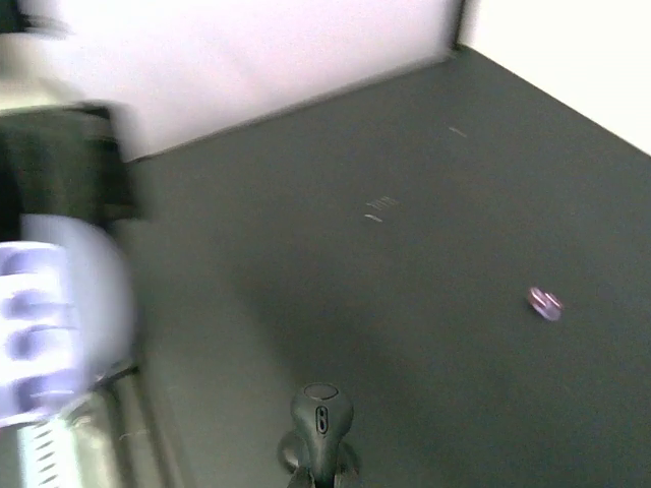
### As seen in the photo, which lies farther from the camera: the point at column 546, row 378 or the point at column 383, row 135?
point at column 383, row 135

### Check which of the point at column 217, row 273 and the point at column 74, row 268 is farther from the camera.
point at column 217, row 273

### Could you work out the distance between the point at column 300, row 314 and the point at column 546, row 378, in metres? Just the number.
0.254

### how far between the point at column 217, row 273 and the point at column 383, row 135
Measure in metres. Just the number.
0.339

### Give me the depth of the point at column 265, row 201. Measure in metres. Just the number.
0.598

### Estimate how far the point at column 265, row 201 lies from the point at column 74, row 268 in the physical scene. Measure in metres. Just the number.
0.462

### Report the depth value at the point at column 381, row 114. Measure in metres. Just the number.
0.720

